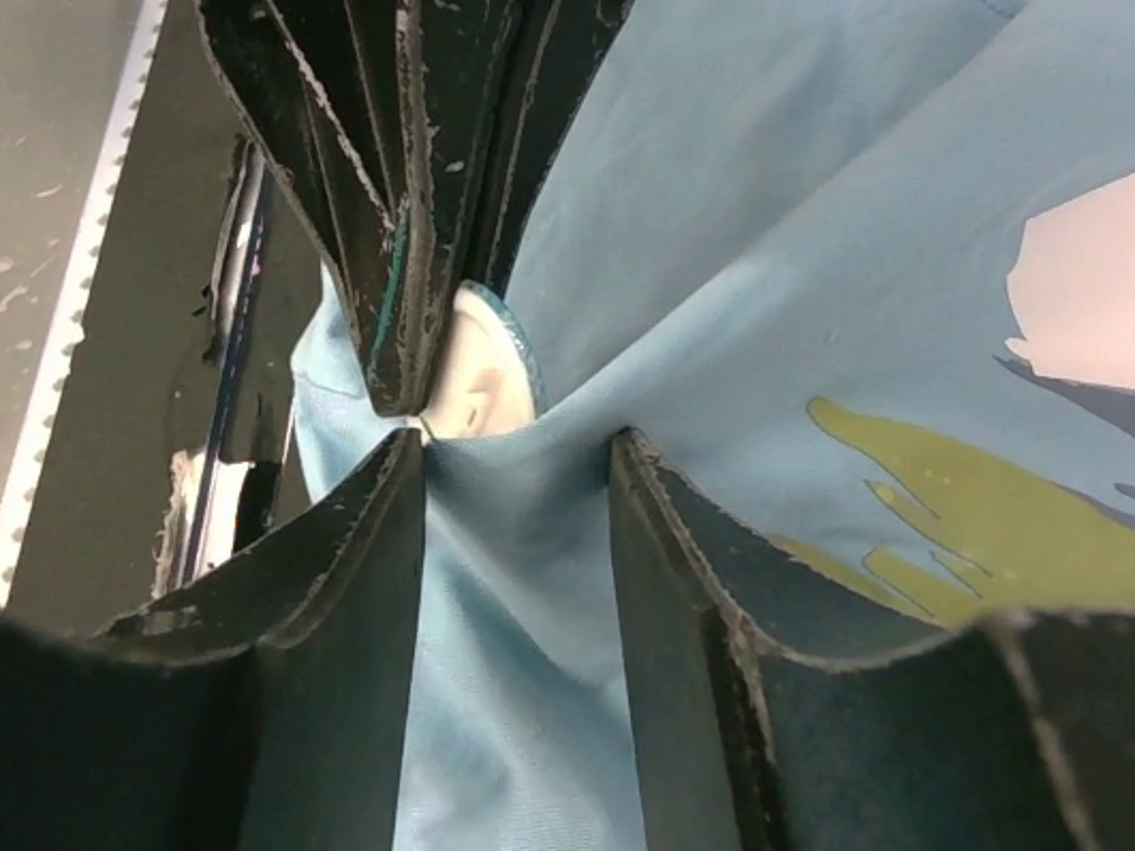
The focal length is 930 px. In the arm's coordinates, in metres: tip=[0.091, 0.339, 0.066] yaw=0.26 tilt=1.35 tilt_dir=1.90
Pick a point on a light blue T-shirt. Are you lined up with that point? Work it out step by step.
Light blue T-shirt: at (980, 257)
Going straight down, the gripper lands at: (515, 445)
Error right in the picture ≈ 0.083 m
Error up in the picture ≈ 0.042 m
Picture right, in the arm's axes = (cos(yaw), sin(yaw)) = (cos(0.26), sin(0.26)) = (0.966, 0.257)
Picture up, in the arm's axes = (-sin(yaw), cos(yaw)) = (-0.257, 0.966)
Move = error right × picture right + error up × picture up = 0.083 × (0.966, 0.257) + 0.042 × (-0.257, 0.966) = (0.069, 0.062) m
Goal = tip + move = (0.091, 0.339) + (0.069, 0.062) = (0.160, 0.401) m
Length of the move = √(0.069² + 0.062²) = 0.093 m
Lined up (within 0.02 m)? 0.093 ≥ 0.02, so no
